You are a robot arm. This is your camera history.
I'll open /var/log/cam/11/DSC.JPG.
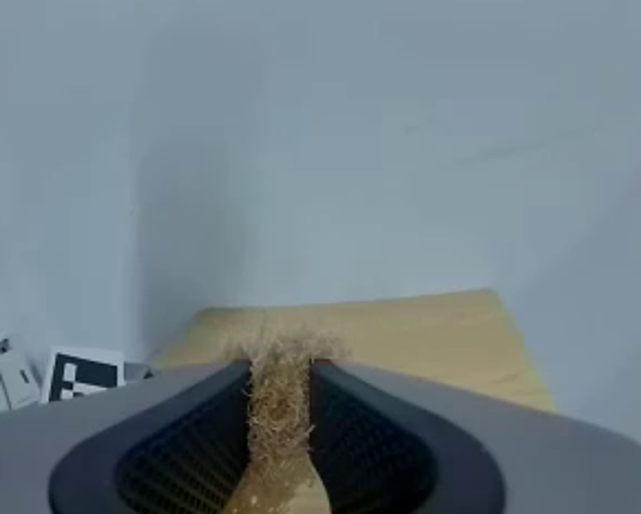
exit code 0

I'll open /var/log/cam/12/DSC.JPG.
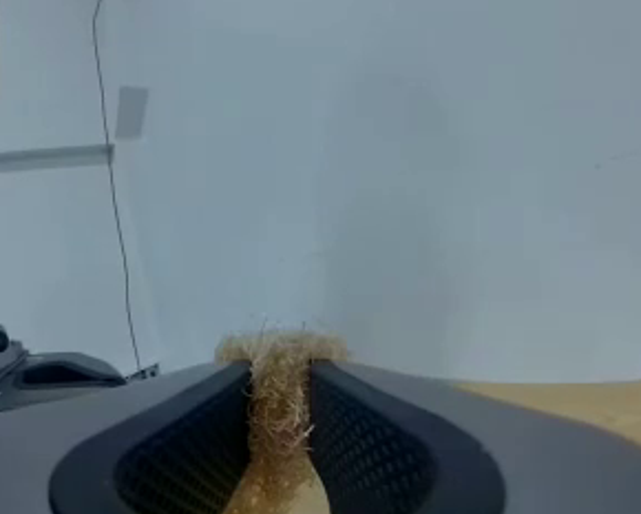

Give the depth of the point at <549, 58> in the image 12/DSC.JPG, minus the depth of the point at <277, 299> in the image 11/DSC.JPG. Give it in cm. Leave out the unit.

-35.9

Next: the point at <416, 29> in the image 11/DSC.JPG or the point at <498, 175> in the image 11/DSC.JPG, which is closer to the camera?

point at <416, 29> in the image 11/DSC.JPG

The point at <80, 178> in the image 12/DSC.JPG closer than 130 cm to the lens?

yes

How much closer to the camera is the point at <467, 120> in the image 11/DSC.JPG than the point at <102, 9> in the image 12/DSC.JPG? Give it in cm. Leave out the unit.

37.7

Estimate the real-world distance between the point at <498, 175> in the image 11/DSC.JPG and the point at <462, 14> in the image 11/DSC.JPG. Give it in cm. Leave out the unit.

27.1

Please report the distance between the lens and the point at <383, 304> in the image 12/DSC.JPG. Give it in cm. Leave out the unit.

60.9

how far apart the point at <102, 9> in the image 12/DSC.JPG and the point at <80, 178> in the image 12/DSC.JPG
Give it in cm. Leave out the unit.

66.5

